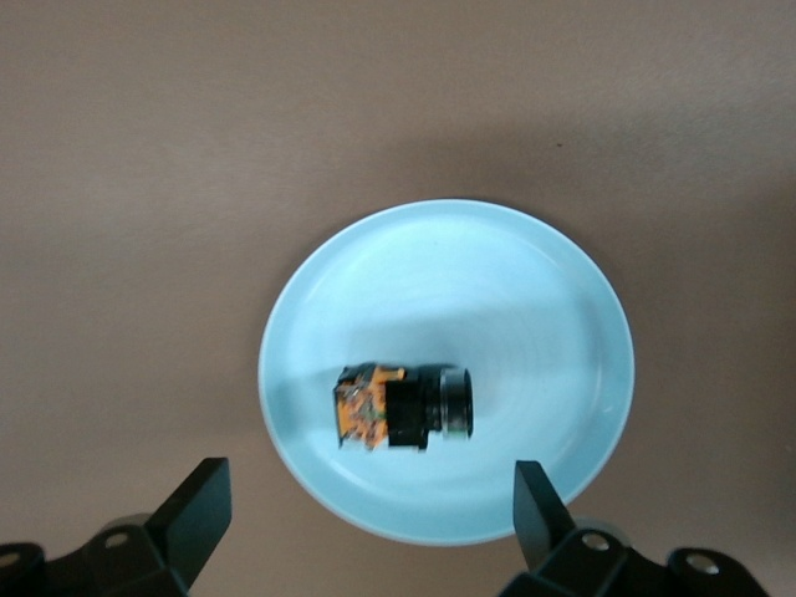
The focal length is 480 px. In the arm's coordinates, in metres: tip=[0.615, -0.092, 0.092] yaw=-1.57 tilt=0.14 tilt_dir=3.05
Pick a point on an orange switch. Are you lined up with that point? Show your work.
Orange switch: at (402, 407)
Going straight down, the gripper lands at: (382, 401)
Gap right in the picture ≈ 0.010 m
Gap up in the picture ≈ -0.003 m
Picture right, in the arm's axes = (cos(yaw), sin(yaw)) = (cos(-1.57), sin(-1.57)) = (0.001, -1.000)
Picture up, in the arm's axes = (-sin(yaw), cos(yaw)) = (1.000, 0.001)
Move = gap right * picture right + gap up * picture up = 0.010 * (0.001, -1.000) + (-0.003) * (1.000, 0.001) = (-0.003, -0.010) m
Goal = tip + move = (0.615, -0.092) + (-0.003, -0.010) = (0.612, -0.102) m
Distance to move = sqrt((-0.003)^2 + (-0.010)^2) = 0.010 m
Lined up (within 0.02 m)? 0.010 < 0.02, so yes
